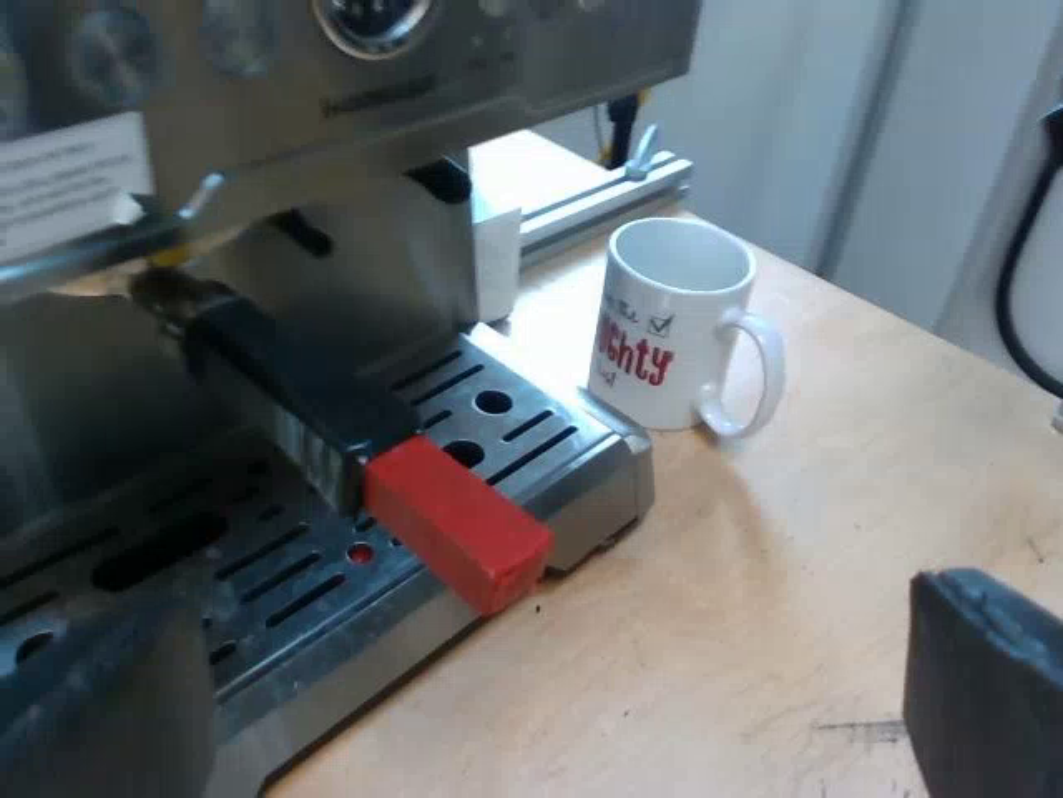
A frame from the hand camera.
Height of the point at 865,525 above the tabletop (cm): 0.0
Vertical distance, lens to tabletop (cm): 36.0
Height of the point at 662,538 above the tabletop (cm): 0.0
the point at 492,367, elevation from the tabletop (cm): 5.7
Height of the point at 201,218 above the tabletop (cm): 23.3
